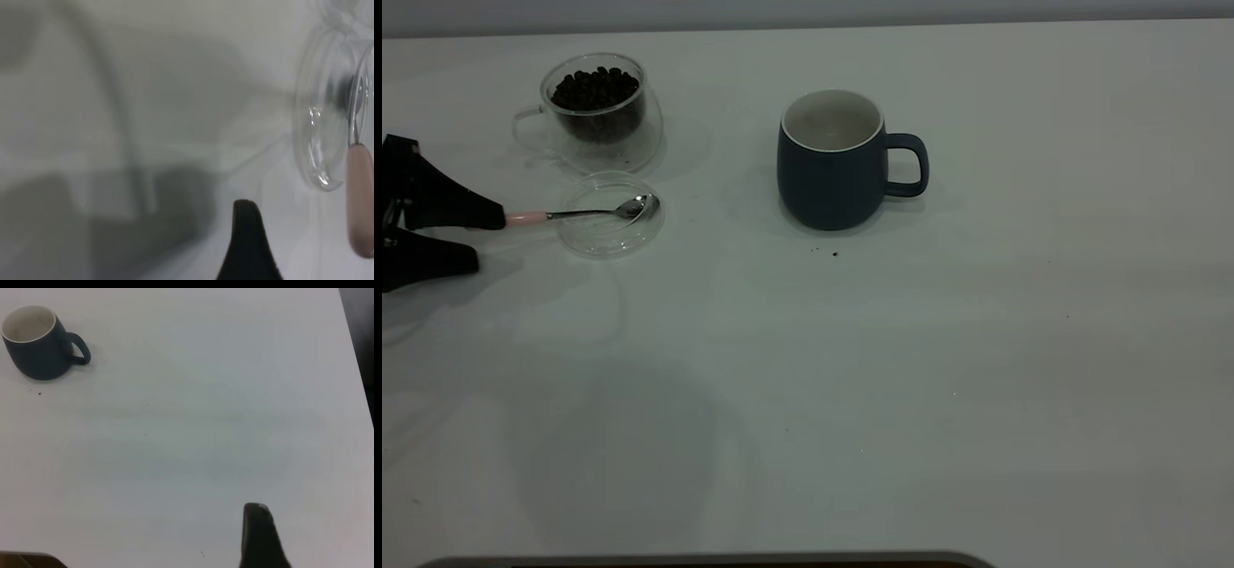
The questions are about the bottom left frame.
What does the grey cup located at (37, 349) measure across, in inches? I'd estimate 3.8in.
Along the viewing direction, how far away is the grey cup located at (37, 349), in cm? Roughly 52.9cm.
